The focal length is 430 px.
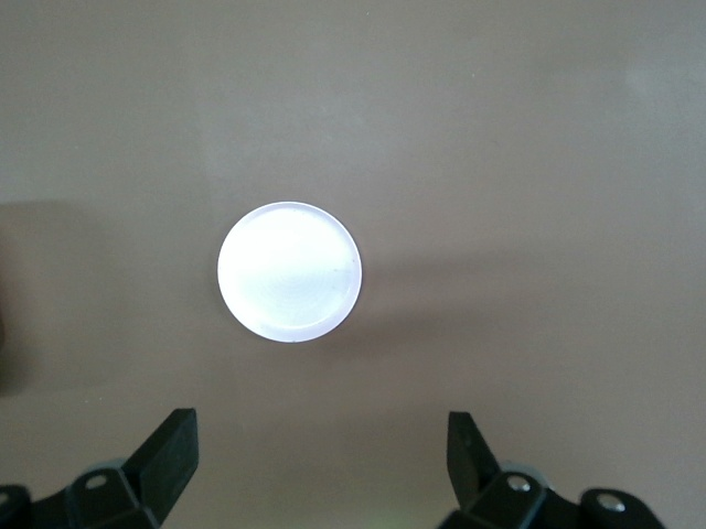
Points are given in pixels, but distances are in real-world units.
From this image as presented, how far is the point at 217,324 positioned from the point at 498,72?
1.611ft

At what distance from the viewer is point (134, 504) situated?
0.096 meters

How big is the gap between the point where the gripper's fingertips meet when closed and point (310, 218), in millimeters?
410

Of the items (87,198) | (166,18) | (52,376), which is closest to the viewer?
(166,18)

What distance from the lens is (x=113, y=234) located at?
0.555 metres

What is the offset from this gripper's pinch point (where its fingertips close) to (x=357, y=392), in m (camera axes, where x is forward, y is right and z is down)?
(0.438, 0.014, 0.119)

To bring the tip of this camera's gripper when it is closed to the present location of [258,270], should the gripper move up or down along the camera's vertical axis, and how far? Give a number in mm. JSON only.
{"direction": "up", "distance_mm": 54}

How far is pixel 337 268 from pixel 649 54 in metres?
0.480

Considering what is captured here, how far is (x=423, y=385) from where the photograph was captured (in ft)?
1.979

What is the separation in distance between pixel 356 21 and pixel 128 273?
0.436 m

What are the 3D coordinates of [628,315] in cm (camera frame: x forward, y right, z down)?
(59.4, 38.2, 6.9)

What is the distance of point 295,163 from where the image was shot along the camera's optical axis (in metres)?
0.545

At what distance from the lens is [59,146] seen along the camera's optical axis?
533 mm

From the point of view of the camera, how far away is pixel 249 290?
0.568 m

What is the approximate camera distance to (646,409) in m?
0.619

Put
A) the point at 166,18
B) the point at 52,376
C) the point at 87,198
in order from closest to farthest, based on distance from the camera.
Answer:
the point at 166,18, the point at 87,198, the point at 52,376

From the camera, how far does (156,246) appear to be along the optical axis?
55.9cm

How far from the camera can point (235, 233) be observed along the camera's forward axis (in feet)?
1.784

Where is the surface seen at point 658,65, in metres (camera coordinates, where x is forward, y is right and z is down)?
(0.536, 0.383, -0.255)

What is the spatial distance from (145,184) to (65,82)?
0.152 meters

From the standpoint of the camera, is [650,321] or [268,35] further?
[650,321]

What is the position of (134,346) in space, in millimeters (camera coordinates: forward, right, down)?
(582, -304, 110)

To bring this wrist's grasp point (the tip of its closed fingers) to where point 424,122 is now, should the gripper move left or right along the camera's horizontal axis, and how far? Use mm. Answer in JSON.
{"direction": "right", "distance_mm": 98}

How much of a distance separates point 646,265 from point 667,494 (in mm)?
362

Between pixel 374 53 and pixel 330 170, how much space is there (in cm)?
15.3

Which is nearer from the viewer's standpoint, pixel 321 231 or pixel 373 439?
pixel 321 231

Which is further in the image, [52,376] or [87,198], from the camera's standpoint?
[52,376]
